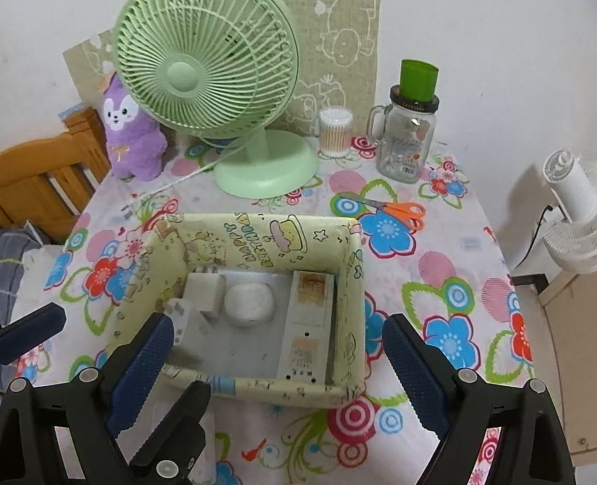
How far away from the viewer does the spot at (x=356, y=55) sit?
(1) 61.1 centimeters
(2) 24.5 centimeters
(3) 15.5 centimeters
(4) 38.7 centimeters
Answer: (4)
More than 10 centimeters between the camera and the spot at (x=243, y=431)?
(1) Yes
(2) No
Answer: (1)
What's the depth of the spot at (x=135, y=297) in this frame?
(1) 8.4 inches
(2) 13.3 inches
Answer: (1)
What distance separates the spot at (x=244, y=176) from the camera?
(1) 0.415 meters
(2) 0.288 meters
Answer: (1)
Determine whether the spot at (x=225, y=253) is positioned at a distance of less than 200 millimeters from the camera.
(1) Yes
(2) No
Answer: (2)
